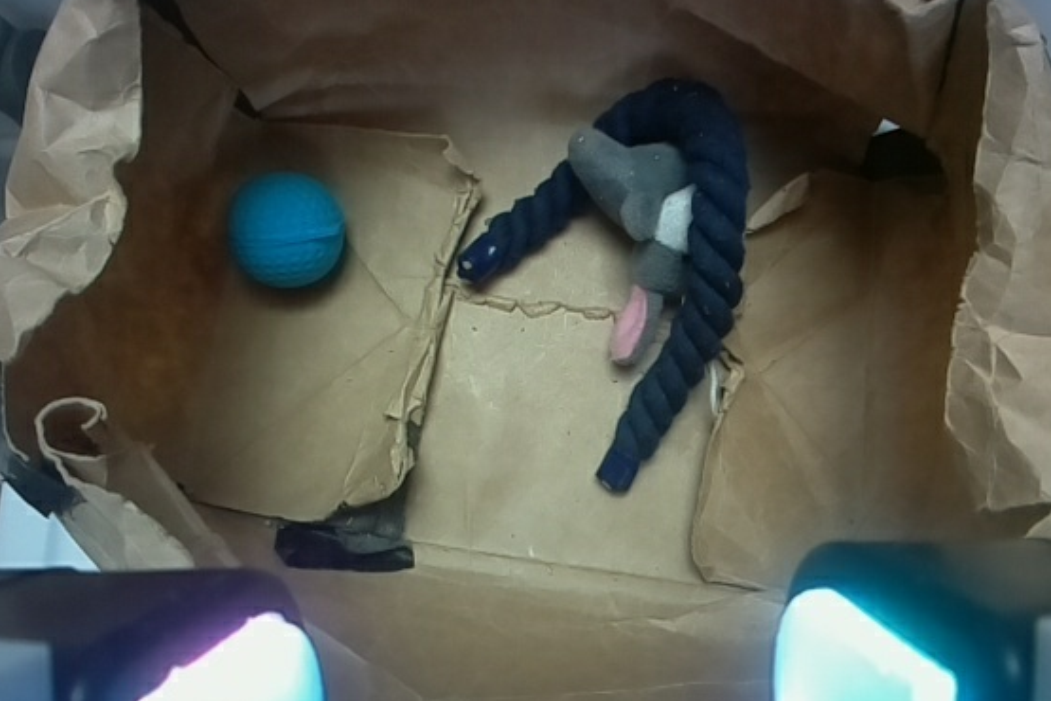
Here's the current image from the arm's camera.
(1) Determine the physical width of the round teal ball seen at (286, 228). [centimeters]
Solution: Approximately 3.9 centimeters.
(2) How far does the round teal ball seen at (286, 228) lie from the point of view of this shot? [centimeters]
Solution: Approximately 20.7 centimeters.
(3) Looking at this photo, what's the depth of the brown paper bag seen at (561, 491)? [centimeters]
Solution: Approximately 22.6 centimeters.
